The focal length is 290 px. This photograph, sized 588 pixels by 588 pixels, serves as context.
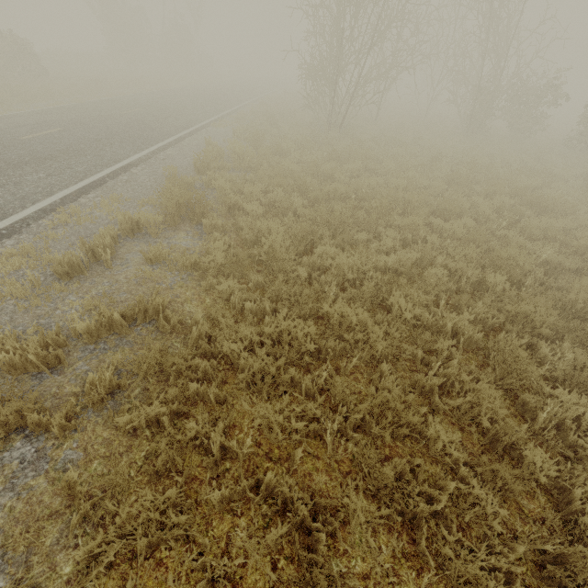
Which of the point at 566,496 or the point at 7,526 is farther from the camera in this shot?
the point at 566,496

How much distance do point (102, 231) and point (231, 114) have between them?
1592cm

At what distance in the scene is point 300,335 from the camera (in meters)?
3.60

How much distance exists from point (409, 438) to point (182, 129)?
47.6ft

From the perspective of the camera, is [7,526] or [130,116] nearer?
[7,526]

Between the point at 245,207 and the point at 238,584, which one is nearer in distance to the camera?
the point at 238,584

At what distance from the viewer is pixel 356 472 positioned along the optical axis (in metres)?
3.01

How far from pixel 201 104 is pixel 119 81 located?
9.89 metres

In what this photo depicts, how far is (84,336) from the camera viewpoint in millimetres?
3553

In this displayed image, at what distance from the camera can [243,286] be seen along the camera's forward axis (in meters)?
4.95

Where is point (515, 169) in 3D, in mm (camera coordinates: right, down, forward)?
(8644, -4850, 11453)

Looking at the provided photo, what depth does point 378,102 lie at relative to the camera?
18.3 m

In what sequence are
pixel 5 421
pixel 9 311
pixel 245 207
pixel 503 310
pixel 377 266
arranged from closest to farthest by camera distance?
pixel 5 421 → pixel 9 311 → pixel 503 310 → pixel 377 266 → pixel 245 207

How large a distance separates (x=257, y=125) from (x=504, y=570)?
16.1 m

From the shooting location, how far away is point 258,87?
31.6 m

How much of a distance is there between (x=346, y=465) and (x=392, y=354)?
1.60 m

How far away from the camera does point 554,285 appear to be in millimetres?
5879

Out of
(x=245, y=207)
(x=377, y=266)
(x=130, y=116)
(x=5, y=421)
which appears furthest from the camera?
(x=130, y=116)

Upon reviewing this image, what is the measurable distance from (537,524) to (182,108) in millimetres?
20506

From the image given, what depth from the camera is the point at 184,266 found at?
16.8ft

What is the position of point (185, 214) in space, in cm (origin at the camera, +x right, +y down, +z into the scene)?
(-233, -170, 630)
